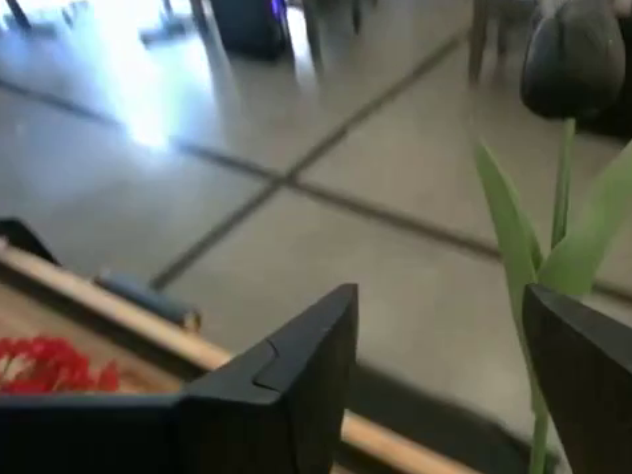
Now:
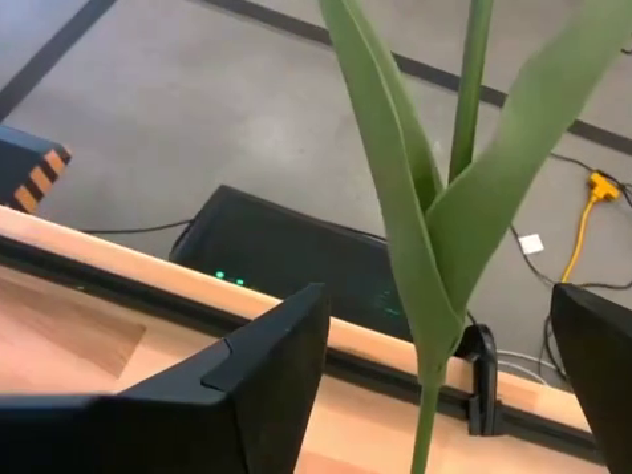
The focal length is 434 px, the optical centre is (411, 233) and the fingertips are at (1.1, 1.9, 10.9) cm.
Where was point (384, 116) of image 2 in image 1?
[512, 215]
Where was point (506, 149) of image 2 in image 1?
[586, 229]
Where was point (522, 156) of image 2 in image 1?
[596, 233]
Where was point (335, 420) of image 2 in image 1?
out of view
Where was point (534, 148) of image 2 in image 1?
[604, 228]
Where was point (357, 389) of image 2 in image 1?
out of view
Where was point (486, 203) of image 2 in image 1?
[574, 264]
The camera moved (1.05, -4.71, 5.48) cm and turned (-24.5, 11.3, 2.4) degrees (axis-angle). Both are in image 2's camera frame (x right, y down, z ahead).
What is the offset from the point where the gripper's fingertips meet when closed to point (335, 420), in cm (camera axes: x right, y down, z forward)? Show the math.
Same point in image 1: out of view, so can't triangulate
Depth ≈ 32.3 cm
Right of the camera = (x − centre x) × depth ÷ focal length = (335 − 411) × 32.3 ÷ 434 = -5.7 cm
Down from the camera = (y − centre y) × depth ÷ focal length = (420 − 233) × 32.3 ÷ 434 = 13.9 cm
Offset = (right, down, depth) − fingertips = (-5.7, 13.9, 32.3) − (1.1, 1.9, 10.9) = (-6.8, 12.0, 21.4) cm
Between the fingers? no
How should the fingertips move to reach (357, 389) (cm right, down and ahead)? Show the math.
Same point in image 1: out of view, so can't triangulate
Depth ≈ 33.4 cm
Right of the camera = (x − centre x) × depth ÷ focal length = (357 − 411) × 33.4 ÷ 434 = -4.2 cm
Down from the camera = (y − centre y) × depth ÷ focal length = (389 − 233) × 33.4 ÷ 434 = 12.0 cm
Offset = (right, down, depth) − fingertips = (-4.2, 12.0, 33.4) − (1.1, 1.9, 10.9) = (-5.3, 10.1, 22.5) cm
Between the fingers? no
